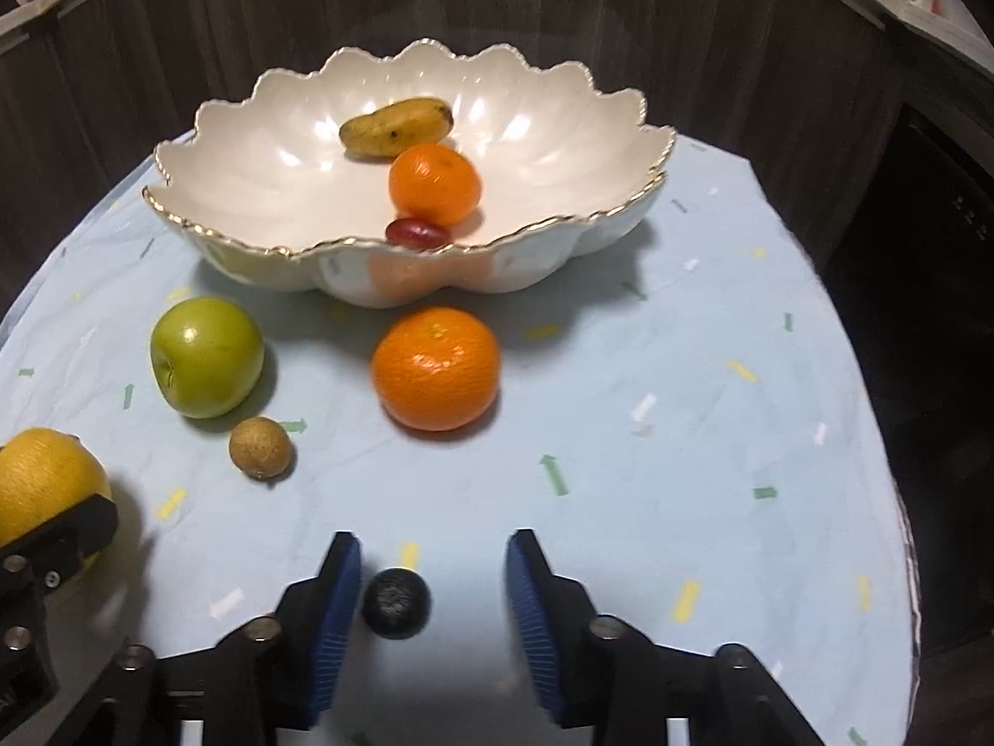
<question>Need the closer of the green apple at (207, 356) and the small mango at (395, 128) to the camera.</question>
<answer>The green apple.</answer>
<question>What is the true 3D distance from the brown longan at (260, 448) to the small mango at (395, 128) in cm?</question>
<answer>~21.5 cm.</answer>
<question>Which of the light blue cloth at (683, 433) and the white scalloped bowl at (251, 162) is at the front, depth-wise?</question>
<answer>The light blue cloth.</answer>
<question>Before the grasp: does the orange tangerine at (435, 367) fit within a 2.1 cm grip aperture? True or false?</question>
<answer>False.</answer>
<question>Camera-wise, the red cherry tomato at (417, 232) or the brown longan at (260, 448), which is closer?</question>
<answer>The brown longan.</answer>
<question>What is the depth value of the orange tangerine at (435, 367) in cm?</question>
<answer>~14.4 cm.</answer>
<question>If I'm looking through this camera, how far away is the small dark berry at (395, 602) in cm?</question>
<answer>~12.4 cm.</answer>
